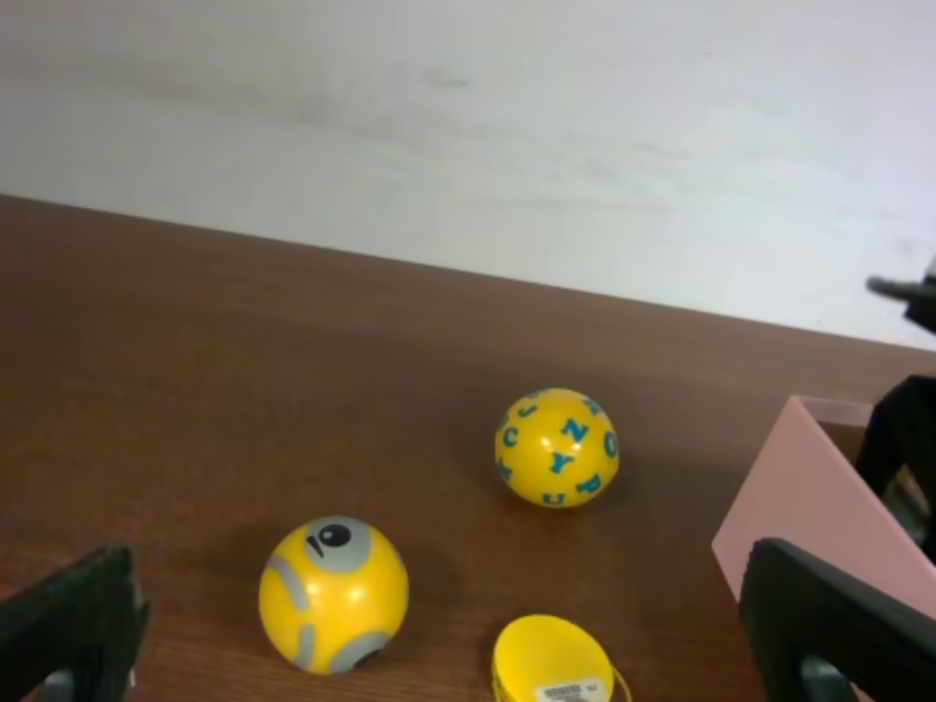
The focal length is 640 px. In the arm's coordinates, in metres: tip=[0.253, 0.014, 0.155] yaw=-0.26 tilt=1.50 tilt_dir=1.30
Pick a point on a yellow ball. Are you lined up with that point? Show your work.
Yellow ball: pixel (336, 574)
Where the gripper would land if lowered vertically: below the picture
Offset right in the picture ≈ -0.022 m
Offset up in the picture ≈ 0.090 m
Picture right, in the arm's axes = (cos(yaw), sin(yaw)) = (cos(-0.26), sin(-0.26)) = (0.966, -0.257)
Picture up, in the arm's axes = (-sin(yaw), cos(yaw)) = (0.257, 0.966)
Move = offset right · picture right + offset up · picture up = -0.022 · (0.966, -0.257) + 0.090 · (0.257, 0.966) = (0.002, 0.093) m
Target = tip + move = (0.253, 0.014) + (0.002, 0.093) = (0.255, 0.107) m
Length of the move = √(0.002² + 0.093²) = 0.093 m
Lined up (within 0.02 m)? 0.093 ≥ 0.02, so no
